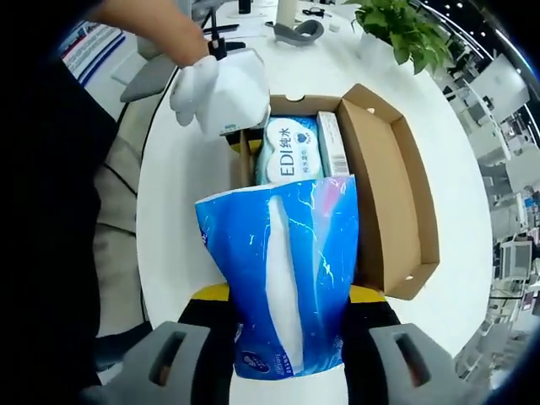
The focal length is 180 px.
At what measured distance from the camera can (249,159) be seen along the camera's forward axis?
0.255 metres

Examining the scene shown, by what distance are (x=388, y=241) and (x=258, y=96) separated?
0.730 feet

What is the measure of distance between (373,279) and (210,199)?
21.8cm

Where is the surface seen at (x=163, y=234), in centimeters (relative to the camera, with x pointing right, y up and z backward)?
(-20.4, -4.7, -24.6)

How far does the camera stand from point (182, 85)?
0.285 feet

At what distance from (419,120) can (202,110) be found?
0.592 metres

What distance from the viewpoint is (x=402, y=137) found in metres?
0.280

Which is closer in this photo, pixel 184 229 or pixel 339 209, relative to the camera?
pixel 339 209

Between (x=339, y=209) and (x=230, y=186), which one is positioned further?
(x=230, y=186)

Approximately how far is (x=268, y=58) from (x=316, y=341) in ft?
1.846

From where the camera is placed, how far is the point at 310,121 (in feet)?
0.858

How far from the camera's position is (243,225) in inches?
3.10

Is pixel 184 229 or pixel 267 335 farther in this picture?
pixel 184 229

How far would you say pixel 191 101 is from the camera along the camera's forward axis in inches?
3.91

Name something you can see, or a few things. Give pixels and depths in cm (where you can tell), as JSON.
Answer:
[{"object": "box lid", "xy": [410, 211], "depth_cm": 25.8}, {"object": "white carton", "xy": [332, 144], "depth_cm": 23.9}, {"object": "wipes pack", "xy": [290, 151], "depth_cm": 23.2}, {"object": "shoe box", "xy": [379, 169], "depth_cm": 22.6}, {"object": "soft blue tissue pack", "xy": [283, 270], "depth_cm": 7.5}, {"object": "potted plant", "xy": [405, 29]}]

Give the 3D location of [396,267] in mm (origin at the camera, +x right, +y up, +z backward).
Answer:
(158, -85, -203)

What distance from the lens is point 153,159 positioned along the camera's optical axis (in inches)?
10.65

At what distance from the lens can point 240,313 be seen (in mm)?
77
